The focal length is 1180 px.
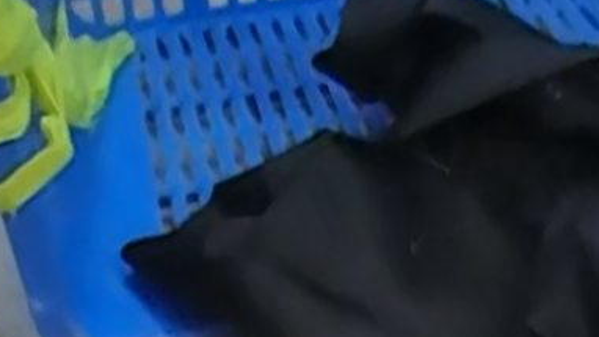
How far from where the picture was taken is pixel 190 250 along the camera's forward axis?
57.0cm

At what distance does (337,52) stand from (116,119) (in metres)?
0.161

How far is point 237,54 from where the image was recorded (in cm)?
79.4

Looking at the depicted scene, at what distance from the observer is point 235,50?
794 mm

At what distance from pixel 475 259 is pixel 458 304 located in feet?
0.072

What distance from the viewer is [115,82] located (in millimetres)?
768

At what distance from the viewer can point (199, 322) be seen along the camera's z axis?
1.949 feet

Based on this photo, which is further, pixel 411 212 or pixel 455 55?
pixel 455 55

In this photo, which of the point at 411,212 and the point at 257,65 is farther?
the point at 257,65

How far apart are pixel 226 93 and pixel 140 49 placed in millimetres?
73

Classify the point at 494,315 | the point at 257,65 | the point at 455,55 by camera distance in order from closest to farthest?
the point at 494,315 → the point at 455,55 → the point at 257,65

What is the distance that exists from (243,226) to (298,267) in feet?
0.120

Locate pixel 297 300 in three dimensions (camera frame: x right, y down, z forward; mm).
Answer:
(-1, 61, 545)

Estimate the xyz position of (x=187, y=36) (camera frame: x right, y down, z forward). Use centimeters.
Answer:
(-7.6, -8.9, 80.2)

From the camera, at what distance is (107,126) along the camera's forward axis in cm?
74.4

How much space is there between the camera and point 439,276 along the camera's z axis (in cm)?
53.1

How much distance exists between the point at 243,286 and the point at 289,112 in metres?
0.214

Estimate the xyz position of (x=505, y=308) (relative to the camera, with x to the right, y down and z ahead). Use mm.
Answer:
(92, 62, 523)

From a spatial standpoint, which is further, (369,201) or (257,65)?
(257,65)

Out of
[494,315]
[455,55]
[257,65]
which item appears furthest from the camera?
[257,65]

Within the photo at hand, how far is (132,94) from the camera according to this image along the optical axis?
76.4 centimetres

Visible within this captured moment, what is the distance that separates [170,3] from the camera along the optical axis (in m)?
0.813

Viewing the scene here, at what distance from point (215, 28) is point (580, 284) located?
0.375 m
